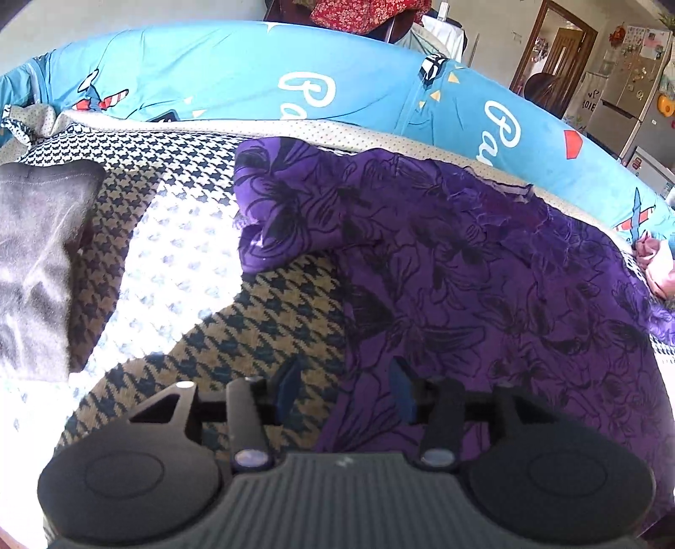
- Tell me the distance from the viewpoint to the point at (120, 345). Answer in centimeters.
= 17.7
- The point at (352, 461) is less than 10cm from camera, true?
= Yes
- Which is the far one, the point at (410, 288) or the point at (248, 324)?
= point at (410, 288)
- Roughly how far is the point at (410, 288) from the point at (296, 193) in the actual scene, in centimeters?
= 12.3
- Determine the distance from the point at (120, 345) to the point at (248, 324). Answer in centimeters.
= 9.8
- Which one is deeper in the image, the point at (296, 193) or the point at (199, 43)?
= point at (199, 43)
